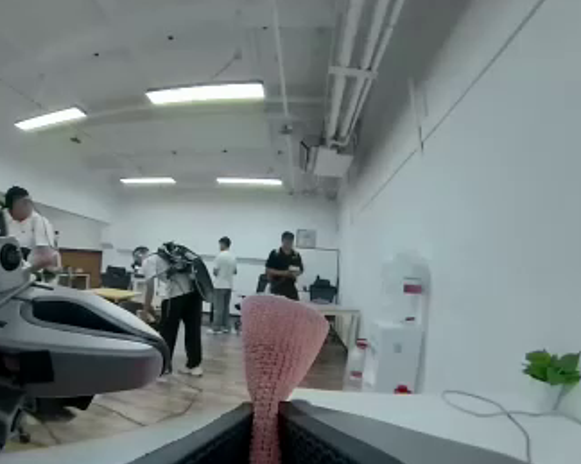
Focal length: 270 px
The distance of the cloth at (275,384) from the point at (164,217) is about 5.76m.
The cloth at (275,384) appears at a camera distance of 0.10m.
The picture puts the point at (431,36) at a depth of 1.77m.
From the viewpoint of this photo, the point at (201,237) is 5.19m away.
